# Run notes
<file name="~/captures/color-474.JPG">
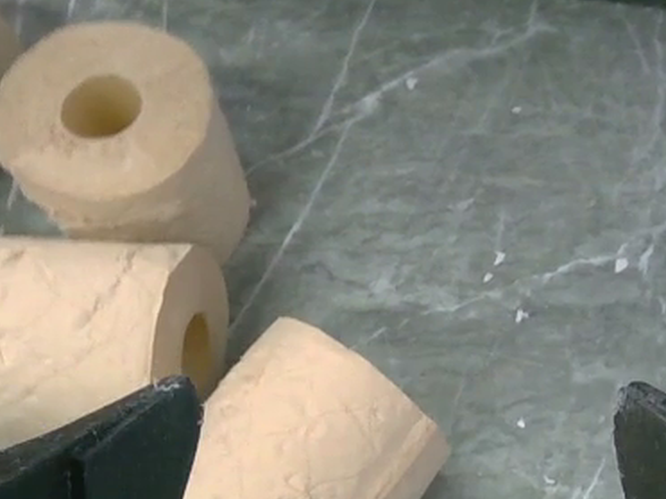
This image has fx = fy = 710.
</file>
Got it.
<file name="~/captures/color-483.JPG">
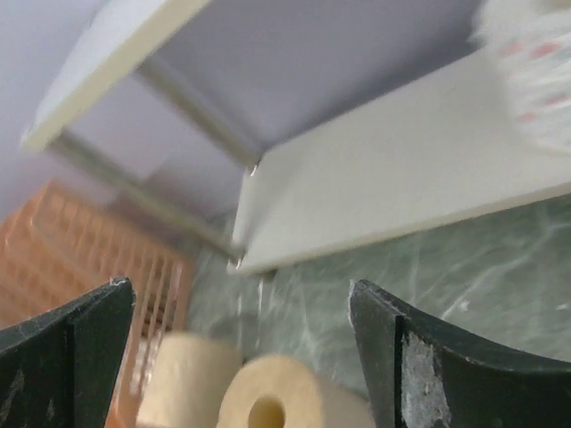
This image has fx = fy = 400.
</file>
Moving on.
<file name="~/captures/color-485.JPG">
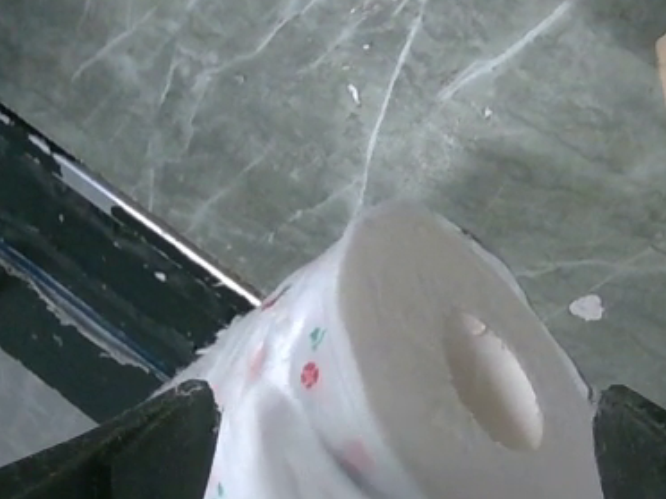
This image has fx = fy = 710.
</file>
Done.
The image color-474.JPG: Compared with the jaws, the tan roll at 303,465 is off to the left.
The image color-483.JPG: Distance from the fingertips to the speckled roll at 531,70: 266 millimeters.
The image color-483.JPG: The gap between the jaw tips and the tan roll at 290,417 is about 218 millimeters.
